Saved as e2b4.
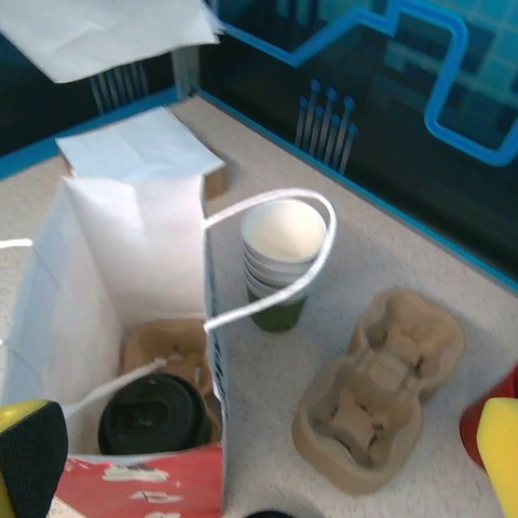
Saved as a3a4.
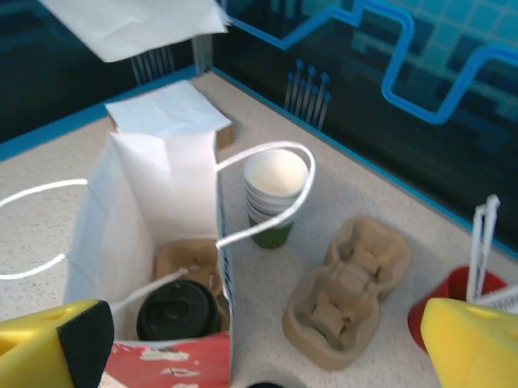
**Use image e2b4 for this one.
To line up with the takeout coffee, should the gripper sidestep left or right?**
left

